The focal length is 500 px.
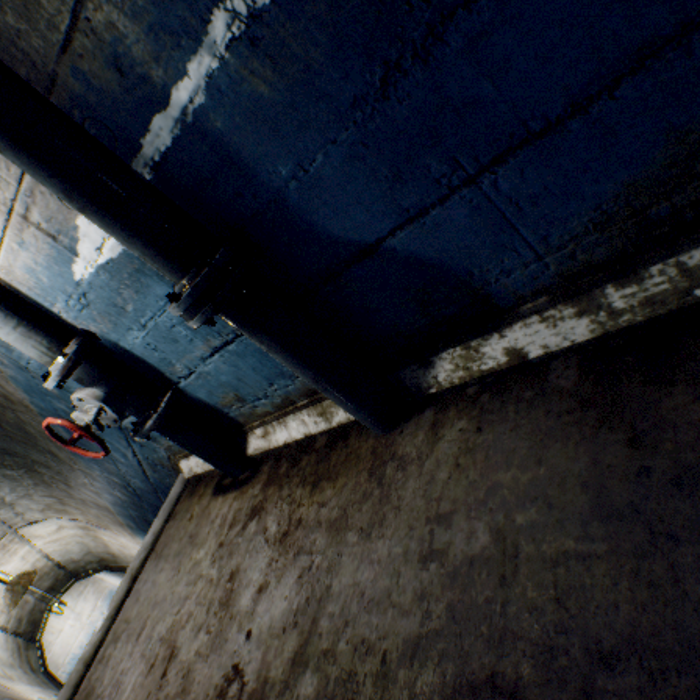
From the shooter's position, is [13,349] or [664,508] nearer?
[664,508]

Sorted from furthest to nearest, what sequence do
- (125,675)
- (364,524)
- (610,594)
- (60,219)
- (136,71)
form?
1. (125,675)
2. (60,219)
3. (364,524)
4. (136,71)
5. (610,594)

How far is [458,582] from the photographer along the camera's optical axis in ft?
4.39

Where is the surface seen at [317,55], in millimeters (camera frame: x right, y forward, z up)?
(-74, 1164, 695)

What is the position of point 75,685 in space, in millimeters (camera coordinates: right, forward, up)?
(-1505, 2786, -1839)

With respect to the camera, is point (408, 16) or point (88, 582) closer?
point (408, 16)

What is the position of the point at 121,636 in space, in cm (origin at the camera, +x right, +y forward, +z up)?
(-126, 278, -157)

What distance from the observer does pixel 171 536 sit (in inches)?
123

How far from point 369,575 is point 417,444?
18.6 inches

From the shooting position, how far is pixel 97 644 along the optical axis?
2906 millimetres

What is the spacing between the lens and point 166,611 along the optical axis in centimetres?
255

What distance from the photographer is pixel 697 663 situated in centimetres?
87

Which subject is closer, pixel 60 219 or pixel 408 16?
pixel 408 16

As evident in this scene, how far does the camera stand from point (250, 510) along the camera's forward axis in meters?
2.53

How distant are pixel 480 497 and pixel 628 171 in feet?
3.07

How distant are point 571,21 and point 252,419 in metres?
2.25

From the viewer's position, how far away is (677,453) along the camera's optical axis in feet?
3.64

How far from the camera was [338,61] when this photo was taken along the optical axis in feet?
3.81

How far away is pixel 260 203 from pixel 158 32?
0.51 meters

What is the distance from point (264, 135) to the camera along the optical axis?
137cm

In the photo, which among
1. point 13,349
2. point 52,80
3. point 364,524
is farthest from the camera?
point 13,349

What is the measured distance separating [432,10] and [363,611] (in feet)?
5.21

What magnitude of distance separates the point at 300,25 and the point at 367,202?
18.5 inches
